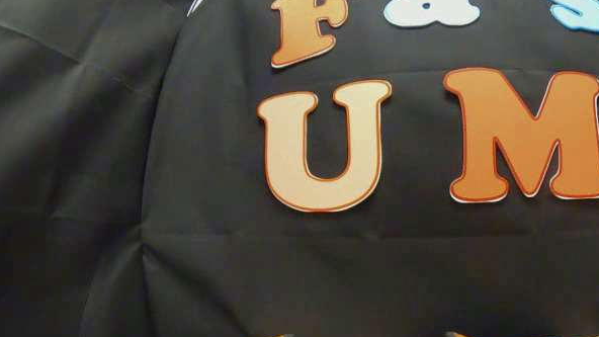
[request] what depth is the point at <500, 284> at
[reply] 42.0 centimetres
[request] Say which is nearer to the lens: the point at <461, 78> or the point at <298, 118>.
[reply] The point at <461, 78>
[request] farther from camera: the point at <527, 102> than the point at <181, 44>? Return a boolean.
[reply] False
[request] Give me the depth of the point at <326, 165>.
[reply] 55.5 centimetres
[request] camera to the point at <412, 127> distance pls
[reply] 50.8 centimetres
